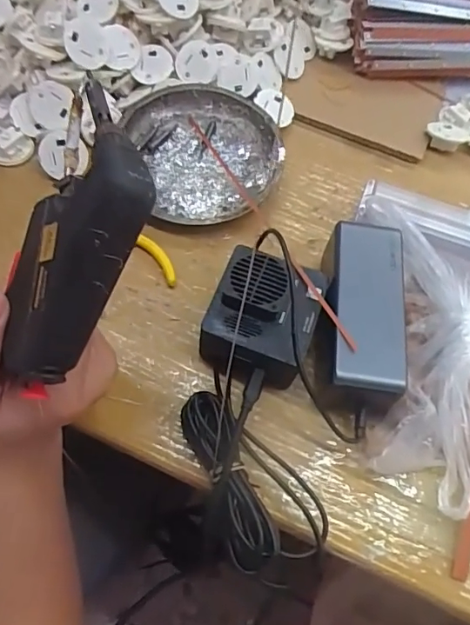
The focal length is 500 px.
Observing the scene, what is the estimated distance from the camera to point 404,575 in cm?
31.6

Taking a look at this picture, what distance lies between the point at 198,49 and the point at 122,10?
0.075 meters

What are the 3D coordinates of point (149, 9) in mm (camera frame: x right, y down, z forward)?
(-75, -265, 440)

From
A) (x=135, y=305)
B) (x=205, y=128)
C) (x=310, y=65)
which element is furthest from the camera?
(x=310, y=65)

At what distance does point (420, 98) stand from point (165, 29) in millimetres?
251

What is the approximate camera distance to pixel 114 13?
446 mm

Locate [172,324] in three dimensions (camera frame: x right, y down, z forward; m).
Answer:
(-0.047, 0.009, 0.377)

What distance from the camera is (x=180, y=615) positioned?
3.119ft

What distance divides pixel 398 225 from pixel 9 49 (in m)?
0.374

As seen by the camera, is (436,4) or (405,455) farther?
(436,4)

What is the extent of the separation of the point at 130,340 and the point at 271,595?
0.819 meters

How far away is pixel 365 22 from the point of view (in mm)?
479

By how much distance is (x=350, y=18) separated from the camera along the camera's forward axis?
51.1 cm

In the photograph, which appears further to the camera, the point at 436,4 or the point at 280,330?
the point at 436,4

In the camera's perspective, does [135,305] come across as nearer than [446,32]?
Yes

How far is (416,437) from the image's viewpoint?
0.337 meters

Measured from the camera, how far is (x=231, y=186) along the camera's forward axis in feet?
1.428

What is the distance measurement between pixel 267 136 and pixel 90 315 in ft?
0.974

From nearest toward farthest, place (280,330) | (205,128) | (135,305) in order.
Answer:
(280,330), (135,305), (205,128)

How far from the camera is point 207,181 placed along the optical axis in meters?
0.436

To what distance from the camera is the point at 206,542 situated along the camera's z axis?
1.719 ft

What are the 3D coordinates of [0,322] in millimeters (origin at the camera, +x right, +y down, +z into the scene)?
(-112, 5, 237)

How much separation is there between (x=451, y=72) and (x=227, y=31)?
22.6 centimetres
